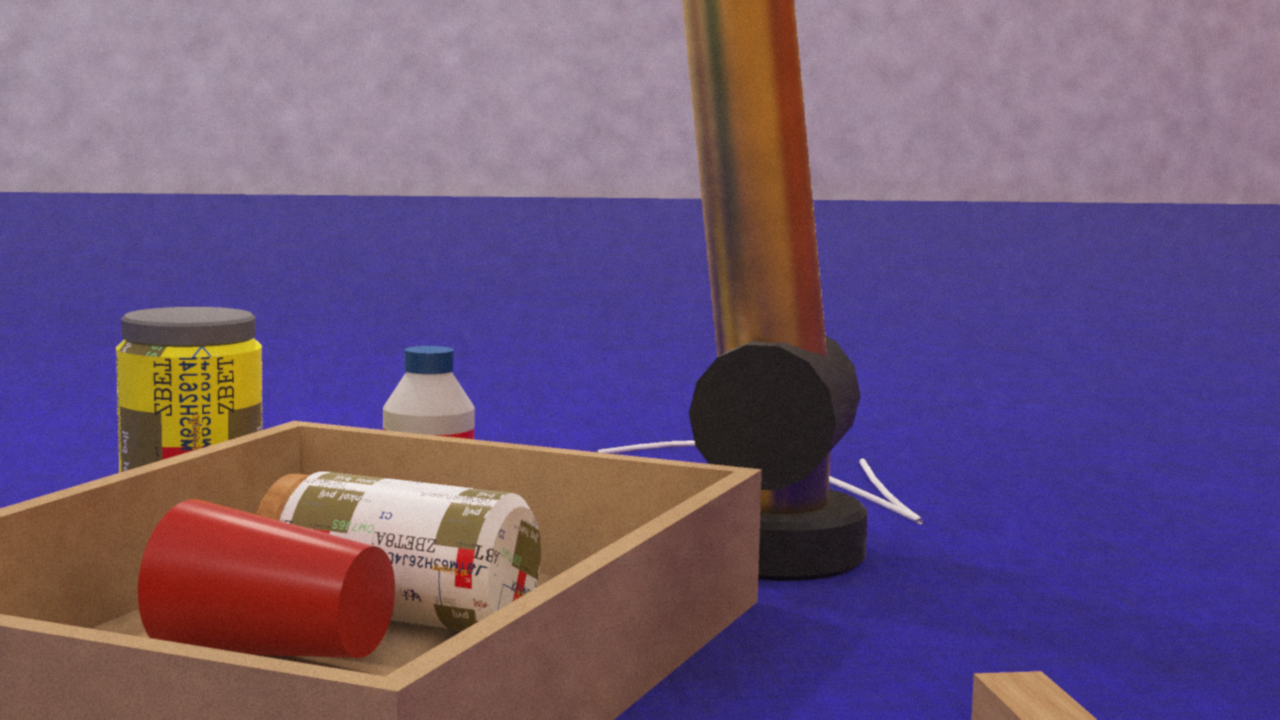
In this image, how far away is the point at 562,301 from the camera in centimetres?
233.2

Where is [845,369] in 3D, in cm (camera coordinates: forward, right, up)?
(107.6, 12.4, -0.6)

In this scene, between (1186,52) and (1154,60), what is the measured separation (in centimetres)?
9.2

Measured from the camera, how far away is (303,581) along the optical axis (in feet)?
2.682

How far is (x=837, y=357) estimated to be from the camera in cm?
107.8

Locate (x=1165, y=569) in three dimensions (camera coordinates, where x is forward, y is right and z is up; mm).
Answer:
(1076, 317, -126)

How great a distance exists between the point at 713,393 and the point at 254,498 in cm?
27.3

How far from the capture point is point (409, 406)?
3.538 feet

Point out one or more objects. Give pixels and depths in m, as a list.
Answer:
- cup [262,585]: 0.822 m

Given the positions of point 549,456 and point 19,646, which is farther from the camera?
point 549,456

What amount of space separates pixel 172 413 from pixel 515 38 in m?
3.408

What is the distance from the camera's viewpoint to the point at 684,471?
98.4cm

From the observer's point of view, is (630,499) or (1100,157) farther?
(1100,157)

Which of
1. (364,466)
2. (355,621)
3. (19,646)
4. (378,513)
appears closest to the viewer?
(19,646)

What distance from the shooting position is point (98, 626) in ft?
2.989

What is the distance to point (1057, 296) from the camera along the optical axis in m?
2.511

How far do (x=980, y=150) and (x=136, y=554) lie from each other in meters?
3.924

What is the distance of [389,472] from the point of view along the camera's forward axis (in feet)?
3.462
